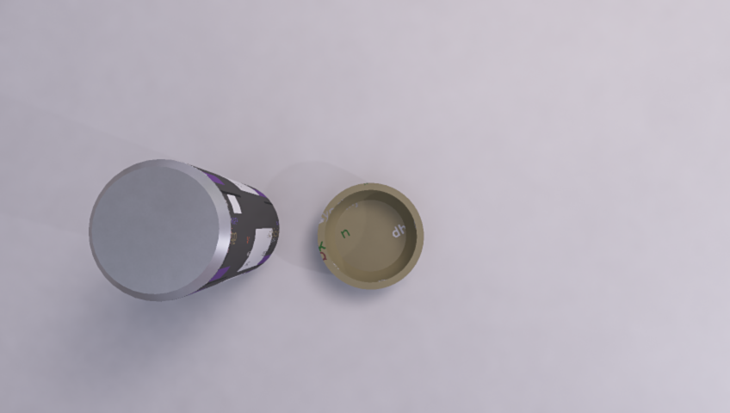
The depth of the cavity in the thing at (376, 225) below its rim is 17mm.
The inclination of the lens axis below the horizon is 87 degrees.
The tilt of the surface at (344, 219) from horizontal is 1 degree.
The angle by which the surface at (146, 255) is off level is 0 degrees.
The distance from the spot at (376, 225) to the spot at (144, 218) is 162mm.
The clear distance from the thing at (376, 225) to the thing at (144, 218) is 29mm.
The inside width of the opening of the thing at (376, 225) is 64mm.
